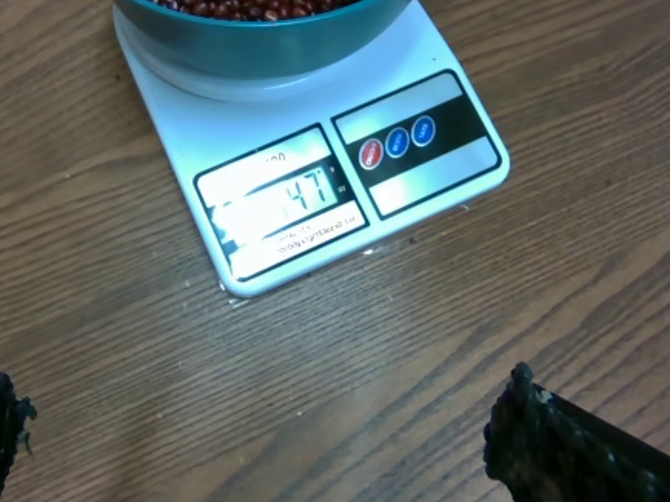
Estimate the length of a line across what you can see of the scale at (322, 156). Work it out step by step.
Actual span ~ 15.0 cm
Edges: (170, 159), (445, 42)
Apparent span = sqrt((445 - 170)**2 + (159 - 42)**2) = 299 px
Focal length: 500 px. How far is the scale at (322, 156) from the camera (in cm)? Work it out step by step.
Distance = focal length * actual span / apparent span = 500 * 15.0 / 299 = 25.1 cm
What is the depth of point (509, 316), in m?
0.24
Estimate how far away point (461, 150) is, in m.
0.24
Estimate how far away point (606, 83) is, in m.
0.27
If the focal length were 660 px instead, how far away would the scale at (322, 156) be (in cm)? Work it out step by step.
Distance = focal length * actual span / apparent span = 660 * 15.0 / 299 = 33.1 cm
